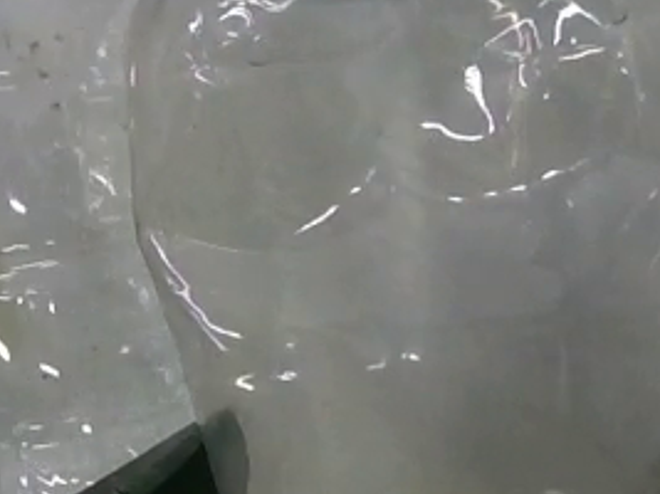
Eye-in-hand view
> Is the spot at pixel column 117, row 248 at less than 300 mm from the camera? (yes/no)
Yes
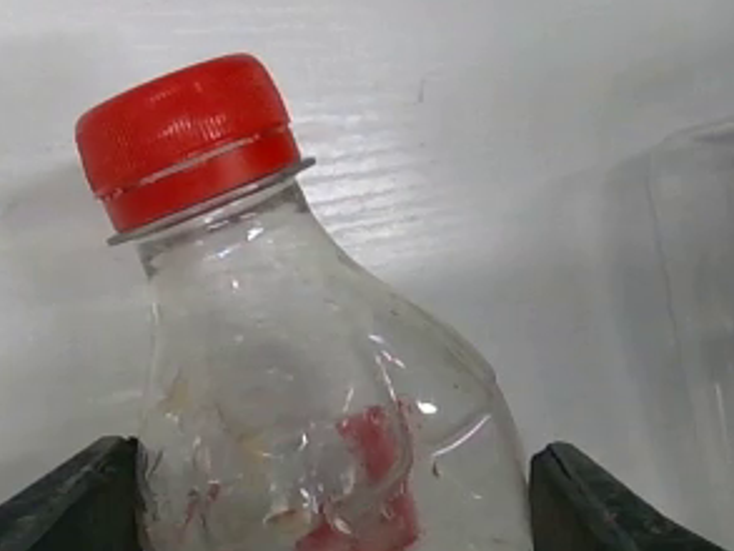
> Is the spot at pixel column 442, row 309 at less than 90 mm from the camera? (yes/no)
No
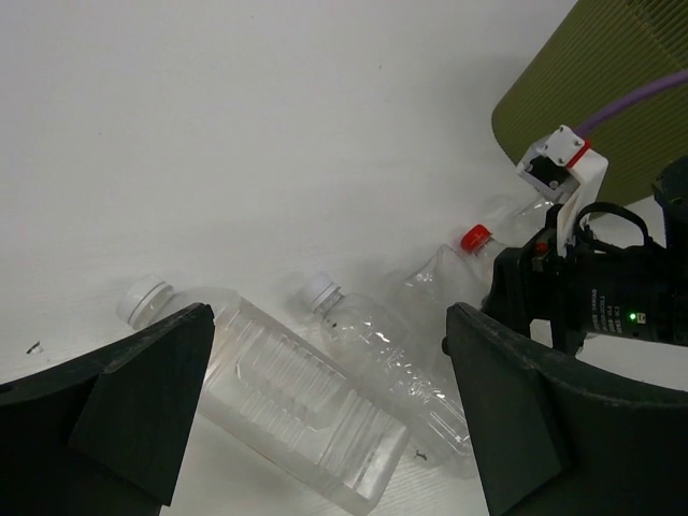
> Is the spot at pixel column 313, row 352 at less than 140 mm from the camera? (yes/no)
No
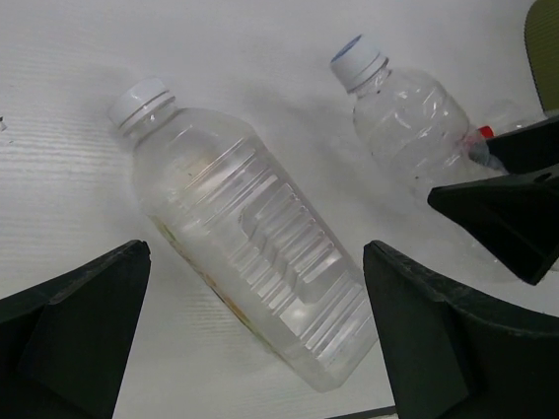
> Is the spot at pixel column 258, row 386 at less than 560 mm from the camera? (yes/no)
Yes
